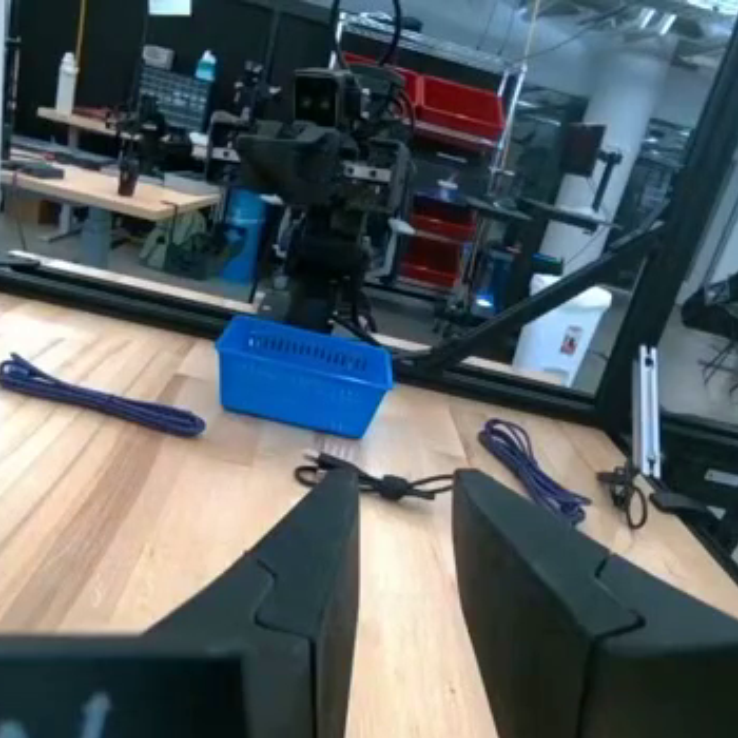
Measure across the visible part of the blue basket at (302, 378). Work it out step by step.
Actual span ≈ 13.8 cm
Opposite edges: (220, 358), (382, 396)
Apparent span = sqrt((382 - 220)^2 + (396 - 358)^2) = 166 px
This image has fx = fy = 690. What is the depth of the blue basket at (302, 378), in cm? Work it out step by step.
Distance = focal length * actual span / apparent span = 690 * 13.8 / 166 = 57.4 cm
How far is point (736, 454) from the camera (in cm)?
79.9
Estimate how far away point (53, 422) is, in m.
0.497
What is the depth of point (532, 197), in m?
4.210
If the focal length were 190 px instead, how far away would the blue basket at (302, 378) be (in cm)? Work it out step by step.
Distance = focal length * actual span / apparent span = 190 * 13.8 / 166 = 15.8 cm
